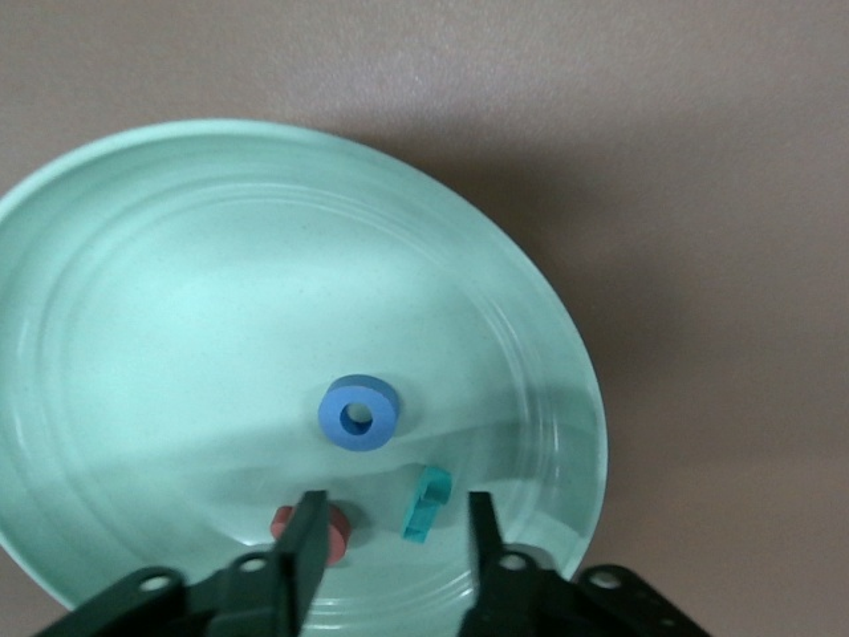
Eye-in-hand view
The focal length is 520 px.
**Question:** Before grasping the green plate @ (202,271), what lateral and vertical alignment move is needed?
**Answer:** Left: 2.2 inches and up: 3.1 inches.

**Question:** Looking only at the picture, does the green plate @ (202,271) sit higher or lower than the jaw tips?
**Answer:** Higher.

